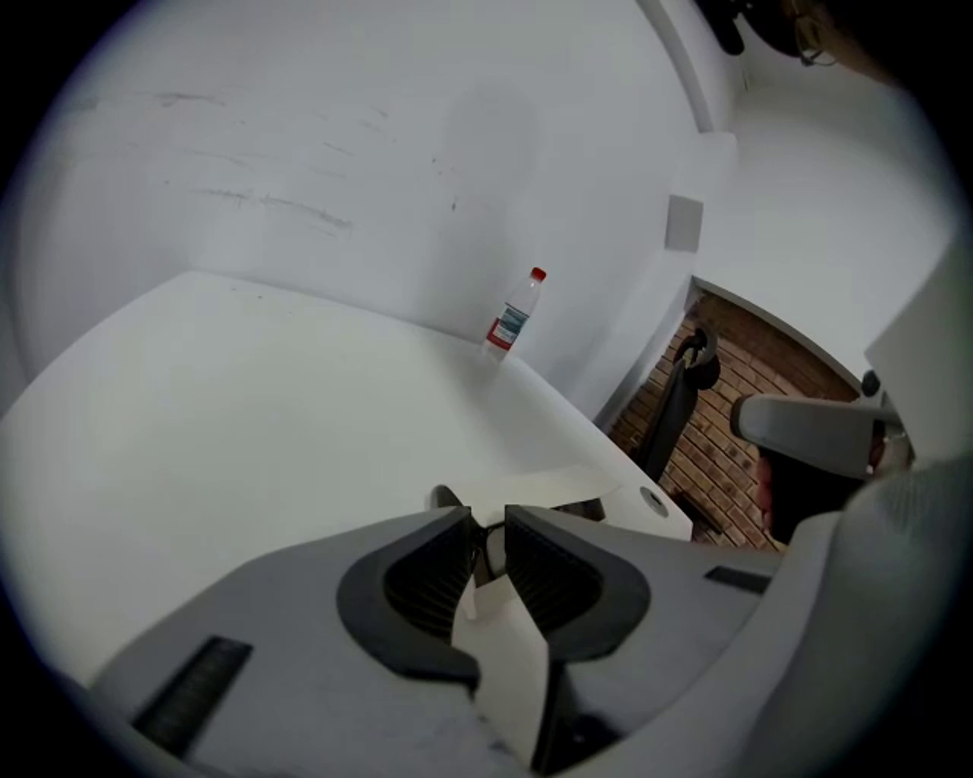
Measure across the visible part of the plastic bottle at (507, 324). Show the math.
Actual size ≈ 22.1 cm
Edges: (490, 355), (539, 269)
Size in pixels = √((539 − 490)² + (355 − 269)²) = 99 px
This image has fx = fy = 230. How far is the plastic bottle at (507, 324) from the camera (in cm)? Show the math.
Distance from the camera = focal length × actual size ÷ size in pixels = 230 × 22.1 ÷ 99 = 51.3 cm
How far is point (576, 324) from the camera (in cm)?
77.2
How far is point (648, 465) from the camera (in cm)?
51.6
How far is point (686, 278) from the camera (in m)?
0.74
